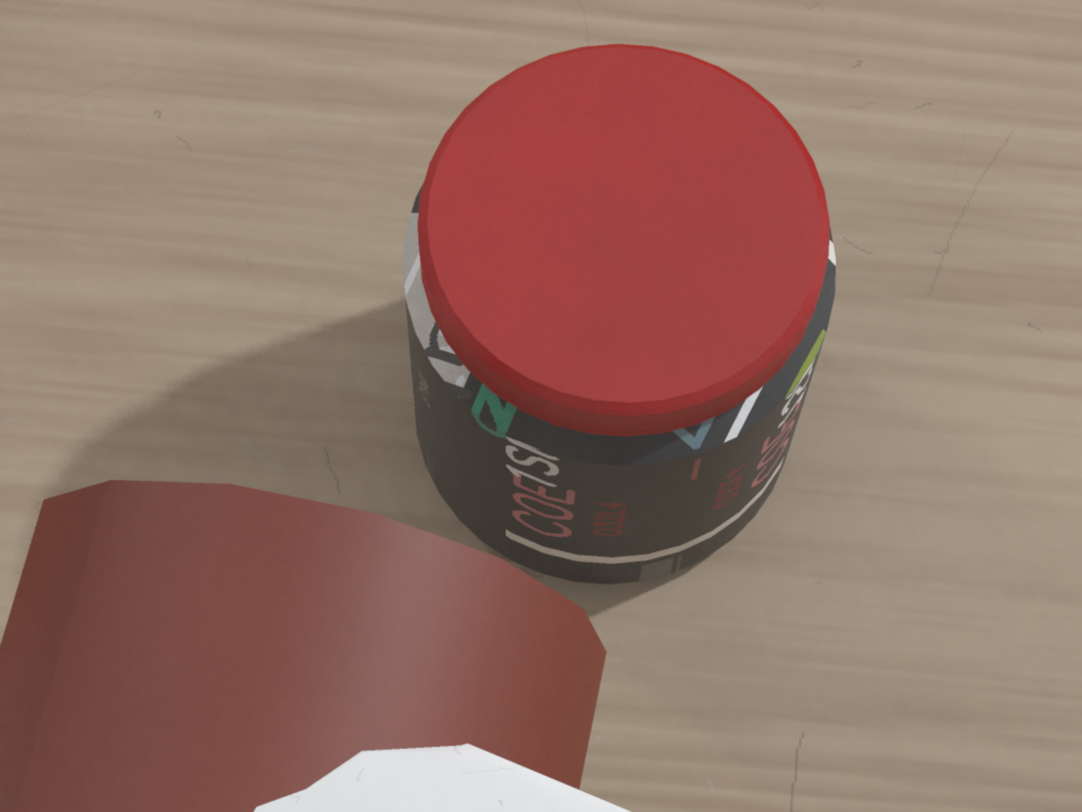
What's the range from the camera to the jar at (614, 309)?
The jar at (614, 309) is at a depth of 47 centimetres.

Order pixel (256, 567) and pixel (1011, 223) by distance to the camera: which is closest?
Measured from the camera, the closer of pixel (256, 567) and pixel (1011, 223) is pixel (256, 567).

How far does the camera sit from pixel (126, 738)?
Measured from the camera, pixel (126, 738) is 24 centimetres away.

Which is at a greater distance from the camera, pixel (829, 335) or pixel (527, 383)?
Of pixel (829, 335) and pixel (527, 383), the camera is farther from pixel (829, 335).

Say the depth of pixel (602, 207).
Measured from the camera, pixel (602, 207) is 48 centimetres away.

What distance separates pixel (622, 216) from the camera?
The camera's distance to pixel (622, 216) comes out to 48 centimetres.

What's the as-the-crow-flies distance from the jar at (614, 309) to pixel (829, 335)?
Going straight from the jar at (614, 309) to pixel (829, 335) covers 13 centimetres.

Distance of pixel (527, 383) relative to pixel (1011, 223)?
The segment joining pixel (1011, 223) and pixel (527, 383) has a length of 18 centimetres.

